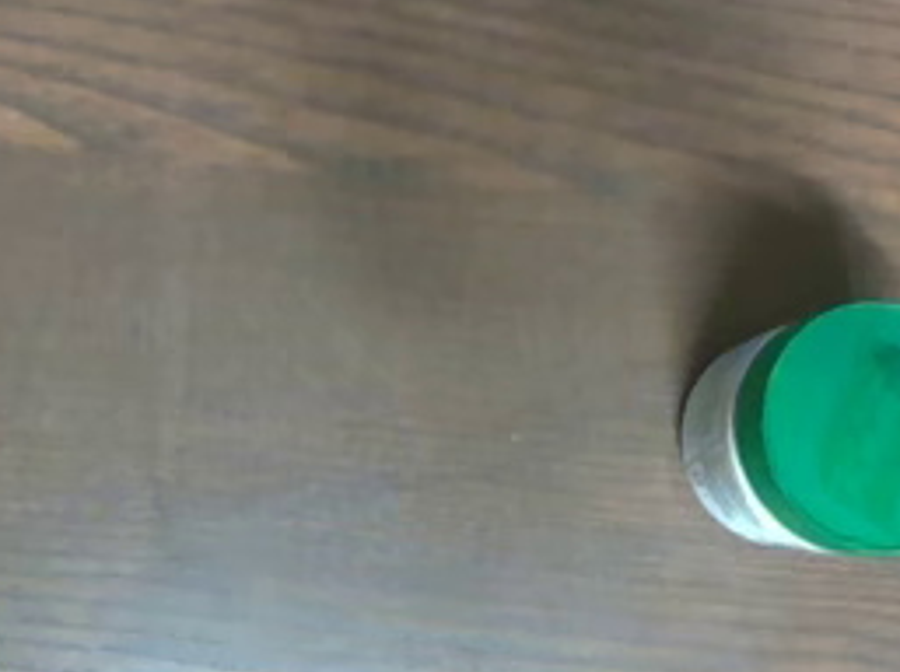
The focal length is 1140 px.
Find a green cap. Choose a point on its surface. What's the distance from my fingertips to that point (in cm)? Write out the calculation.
Where the fingertips would meet: at (509, 659), depth ~ 9.5 cm
Green cap: at (866, 397), depth ~ 29.1 cm
Forward = object depth - fingertip depth = 29.1 - 9.5 = 19.6 cm
Right of the fingertips ~ 8.9 cm
Down from the fingertips ~ 0.2 cm
Total distance = sqrt(forward**2 + right**2 + down**2) = sqrt(19.6**2 + 8.9**2 + 0.2**2) = 21.5 cm
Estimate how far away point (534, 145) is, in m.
0.389
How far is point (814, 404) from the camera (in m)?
0.289
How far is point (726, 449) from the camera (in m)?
0.322
